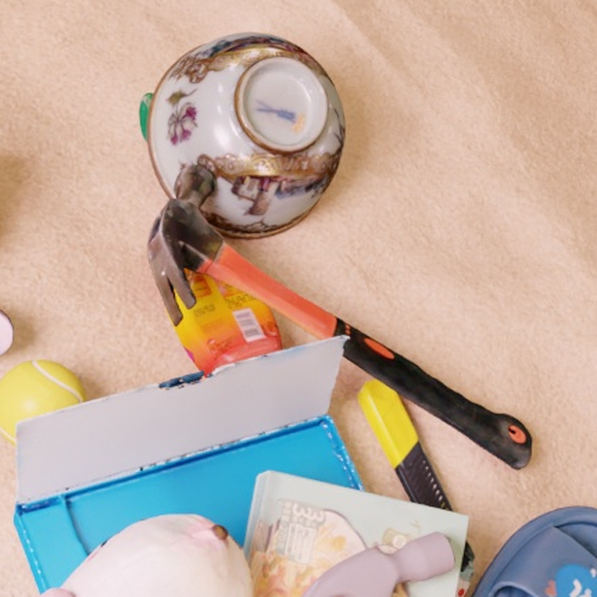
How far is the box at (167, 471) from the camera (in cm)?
85.9
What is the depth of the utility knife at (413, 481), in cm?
94.8
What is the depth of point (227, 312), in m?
0.93
